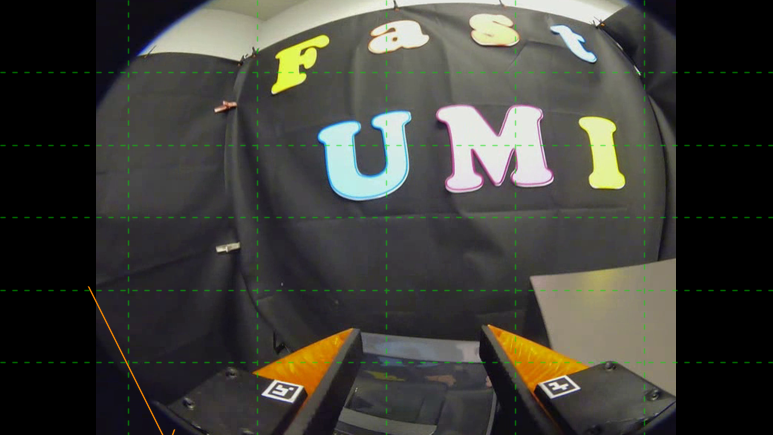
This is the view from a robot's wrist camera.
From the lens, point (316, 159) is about 81 cm away.
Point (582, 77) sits 52 cm from the camera.
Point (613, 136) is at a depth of 52 cm.
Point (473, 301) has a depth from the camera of 73 cm.
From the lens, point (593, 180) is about 58 cm away.
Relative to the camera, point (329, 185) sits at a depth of 81 cm.
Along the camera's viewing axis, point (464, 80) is 66 cm out.
